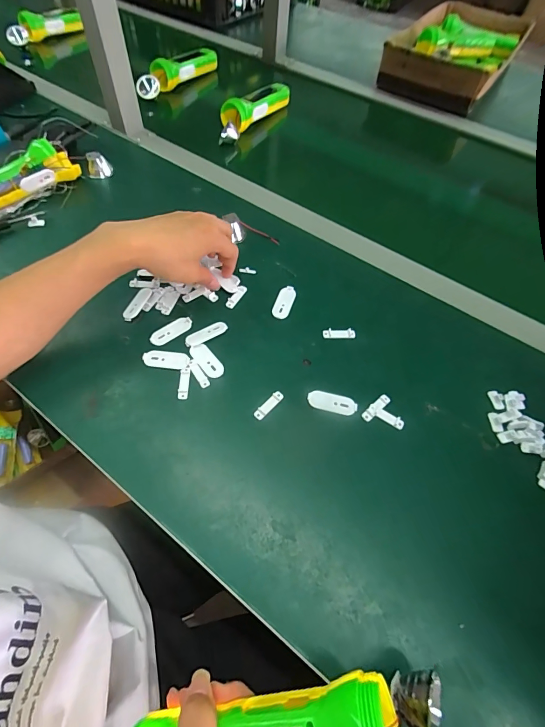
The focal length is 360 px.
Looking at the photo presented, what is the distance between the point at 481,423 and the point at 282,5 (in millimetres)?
931

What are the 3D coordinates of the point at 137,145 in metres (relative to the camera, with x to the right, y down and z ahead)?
(-0.236, -0.381, 0.614)

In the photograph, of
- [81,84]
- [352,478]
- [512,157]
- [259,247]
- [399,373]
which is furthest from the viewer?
[81,84]

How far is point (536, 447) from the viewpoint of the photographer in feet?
1.208

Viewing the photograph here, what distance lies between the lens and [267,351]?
16.09 inches

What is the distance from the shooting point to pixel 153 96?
0.724m

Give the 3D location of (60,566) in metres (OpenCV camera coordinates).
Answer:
(-0.195, 0.186, 0.336)

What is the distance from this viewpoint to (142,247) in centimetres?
34.0

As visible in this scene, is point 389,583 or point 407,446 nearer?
point 389,583

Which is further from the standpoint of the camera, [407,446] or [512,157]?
[512,157]

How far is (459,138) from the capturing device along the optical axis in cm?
80.8

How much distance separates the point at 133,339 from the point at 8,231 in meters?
0.264

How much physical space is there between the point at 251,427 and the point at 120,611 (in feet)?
0.740

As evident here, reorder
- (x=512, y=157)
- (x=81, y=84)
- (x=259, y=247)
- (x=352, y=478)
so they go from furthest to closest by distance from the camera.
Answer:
(x=81, y=84) > (x=512, y=157) > (x=259, y=247) > (x=352, y=478)

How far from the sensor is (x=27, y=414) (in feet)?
2.648

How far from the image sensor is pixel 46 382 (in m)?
0.374

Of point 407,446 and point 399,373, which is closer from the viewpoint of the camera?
point 407,446

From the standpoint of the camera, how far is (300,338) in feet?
1.382

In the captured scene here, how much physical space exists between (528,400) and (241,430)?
304mm

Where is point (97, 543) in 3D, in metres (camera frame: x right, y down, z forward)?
(-0.197, 0.201, 0.410)

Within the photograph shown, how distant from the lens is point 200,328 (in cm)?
41.7

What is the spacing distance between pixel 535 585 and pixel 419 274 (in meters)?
0.345

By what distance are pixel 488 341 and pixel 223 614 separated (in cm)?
50.1
